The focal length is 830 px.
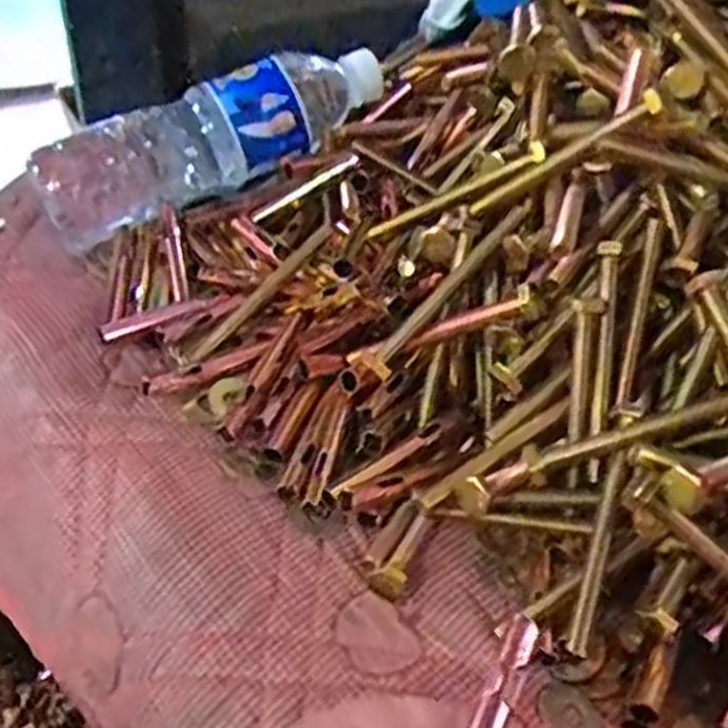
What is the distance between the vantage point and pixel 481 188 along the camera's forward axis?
1.337ft

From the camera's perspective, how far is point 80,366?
433mm

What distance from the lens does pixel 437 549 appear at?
1.202 feet

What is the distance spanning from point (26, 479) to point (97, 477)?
0.048 metres

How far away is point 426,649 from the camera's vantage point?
0.331 metres

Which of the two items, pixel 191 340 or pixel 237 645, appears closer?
pixel 237 645

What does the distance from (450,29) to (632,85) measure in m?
0.269

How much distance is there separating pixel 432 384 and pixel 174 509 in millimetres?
135

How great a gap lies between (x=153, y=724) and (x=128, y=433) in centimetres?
13.3

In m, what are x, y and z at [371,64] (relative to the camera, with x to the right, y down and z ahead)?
(0.005, -0.189, 0.525)

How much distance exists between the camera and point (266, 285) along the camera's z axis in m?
0.437

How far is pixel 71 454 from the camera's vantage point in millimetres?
390

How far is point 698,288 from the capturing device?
353 millimetres

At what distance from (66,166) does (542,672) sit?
1.193 ft

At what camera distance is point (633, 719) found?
0.313 m

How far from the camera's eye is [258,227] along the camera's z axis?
47.1cm

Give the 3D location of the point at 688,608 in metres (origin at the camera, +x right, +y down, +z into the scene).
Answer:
(0.133, 0.100, 0.340)

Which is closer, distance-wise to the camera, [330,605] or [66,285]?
[330,605]

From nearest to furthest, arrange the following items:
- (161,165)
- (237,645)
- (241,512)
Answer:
(237,645)
(241,512)
(161,165)

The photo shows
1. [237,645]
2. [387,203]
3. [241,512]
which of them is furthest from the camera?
[387,203]

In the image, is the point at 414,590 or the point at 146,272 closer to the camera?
the point at 414,590

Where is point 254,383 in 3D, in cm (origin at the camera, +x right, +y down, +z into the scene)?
(-5.4, 1.0, 41.2)

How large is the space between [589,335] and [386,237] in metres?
0.127
